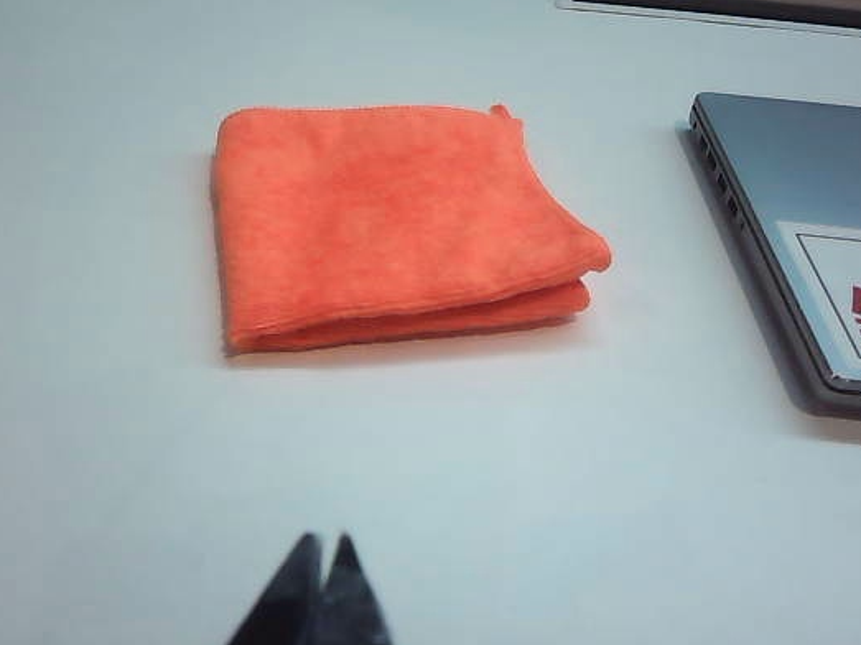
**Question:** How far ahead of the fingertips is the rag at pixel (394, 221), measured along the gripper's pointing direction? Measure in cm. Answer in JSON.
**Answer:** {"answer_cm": 22.1}

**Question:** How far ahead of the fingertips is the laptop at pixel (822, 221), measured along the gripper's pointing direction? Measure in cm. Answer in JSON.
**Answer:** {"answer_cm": 24.3}

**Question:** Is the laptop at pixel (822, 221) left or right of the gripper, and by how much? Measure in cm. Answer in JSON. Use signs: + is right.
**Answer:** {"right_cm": 19.7}

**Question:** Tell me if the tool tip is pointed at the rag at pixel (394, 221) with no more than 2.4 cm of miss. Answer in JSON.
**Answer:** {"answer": false}

